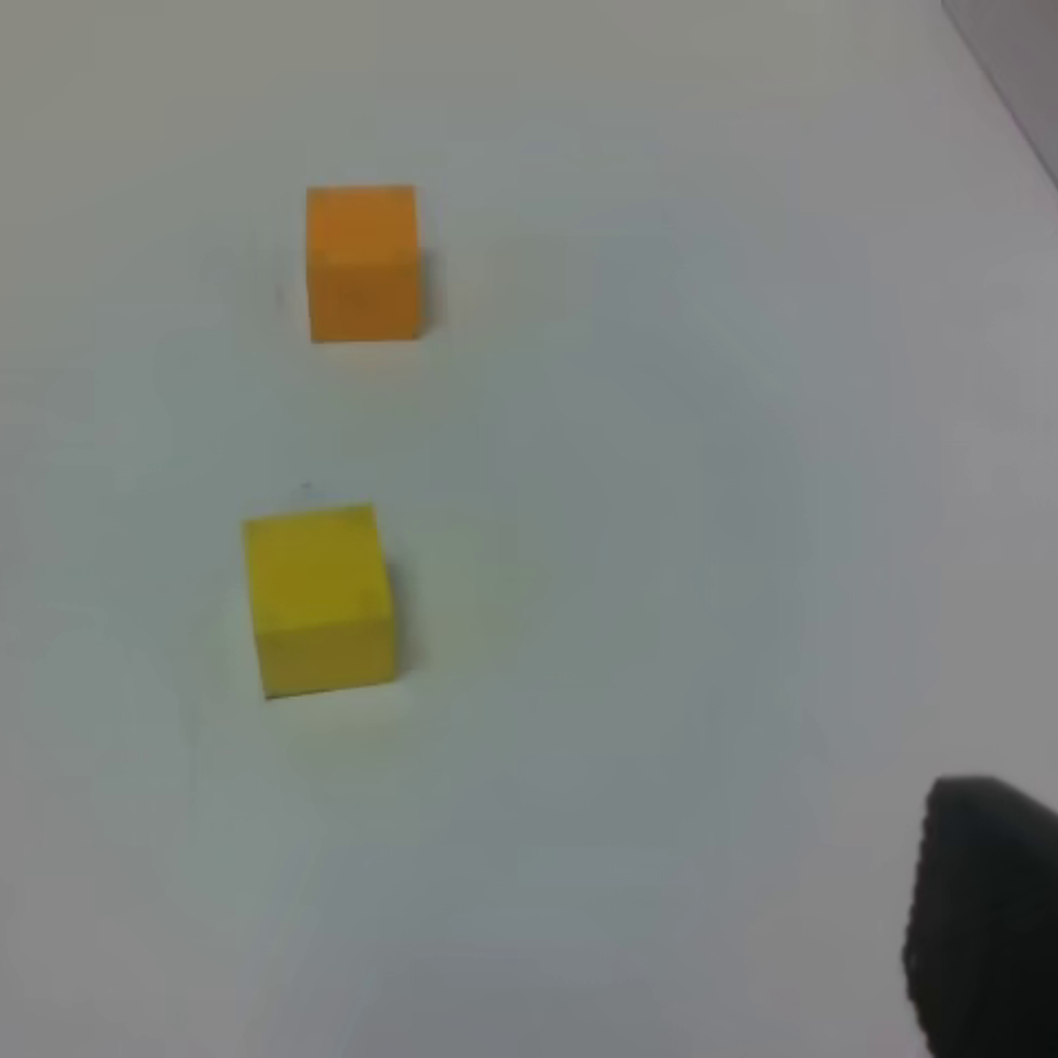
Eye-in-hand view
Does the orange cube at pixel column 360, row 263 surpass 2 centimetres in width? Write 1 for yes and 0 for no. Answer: 1
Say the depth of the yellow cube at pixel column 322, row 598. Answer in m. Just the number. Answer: 0.382
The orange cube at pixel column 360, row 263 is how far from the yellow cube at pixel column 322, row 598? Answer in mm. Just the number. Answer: 143
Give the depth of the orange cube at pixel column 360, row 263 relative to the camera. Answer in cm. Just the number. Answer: 46.9
